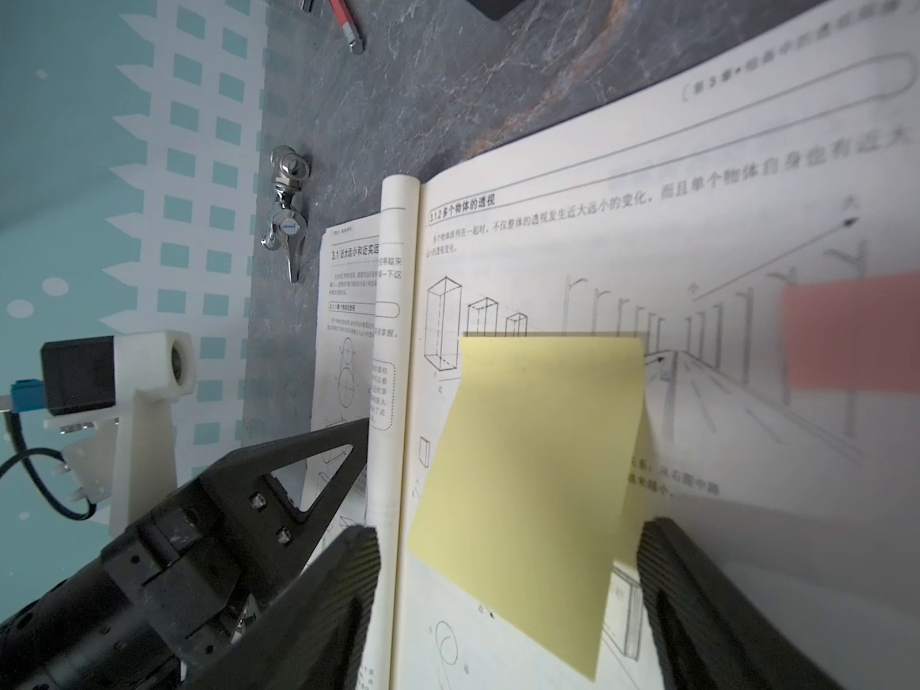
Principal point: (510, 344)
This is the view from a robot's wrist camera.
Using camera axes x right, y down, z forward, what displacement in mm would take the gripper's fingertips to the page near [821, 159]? (67, -86, -13)
